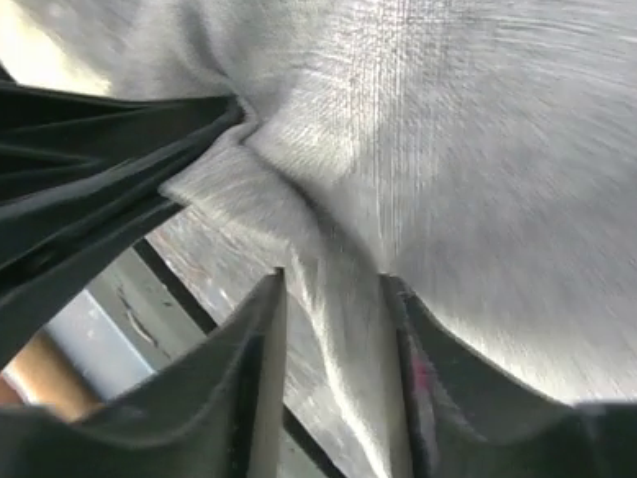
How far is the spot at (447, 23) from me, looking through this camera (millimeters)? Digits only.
120
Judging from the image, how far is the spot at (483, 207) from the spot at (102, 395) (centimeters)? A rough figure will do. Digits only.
56
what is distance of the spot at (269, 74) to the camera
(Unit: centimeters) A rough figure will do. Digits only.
17
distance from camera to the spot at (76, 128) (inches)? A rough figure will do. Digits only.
6
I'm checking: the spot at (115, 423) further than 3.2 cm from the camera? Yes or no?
yes
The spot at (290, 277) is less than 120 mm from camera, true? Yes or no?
no
